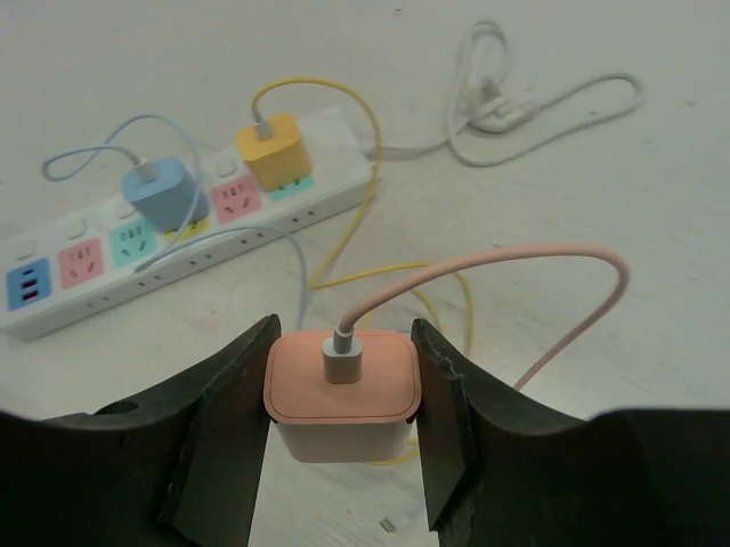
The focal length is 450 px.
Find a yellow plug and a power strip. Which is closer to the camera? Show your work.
Yellow plug: at (275, 154), depth ≈ 29.7 cm
Power strip: at (66, 268), depth ≈ 33.1 cm
Compare the depths: 29.7 < 33.1
Answer: yellow plug
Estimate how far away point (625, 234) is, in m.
0.317
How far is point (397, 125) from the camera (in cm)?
37.6
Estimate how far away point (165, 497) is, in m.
0.064
